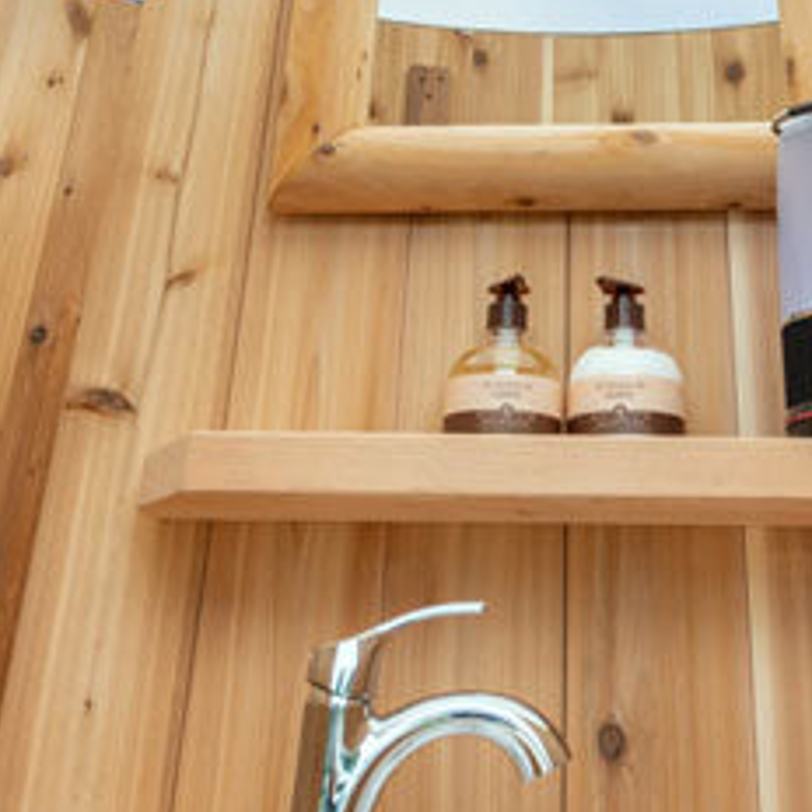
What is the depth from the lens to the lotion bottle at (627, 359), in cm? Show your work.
Edge pixels: (624, 279), (624, 434)
True size across the line of sight ≈ 12.9 cm
Apparent size = 434 - 279 = 155 px
Focal length ≈ 1140 px
Depth = focal length · true size / apparent size = 1140 · 12.9 / 155 = 94.9 cm
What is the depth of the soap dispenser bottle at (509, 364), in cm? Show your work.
Edge pixels: (508, 275), (507, 434)
True size across the line of sight ≈ 13.1 cm
Apparent size = √((508 - 507)² + (434 - 275)²) = 159 px
Depth = focal length · true size / apparent size = 1140 · 13.1 / 159 = 93.9 cm
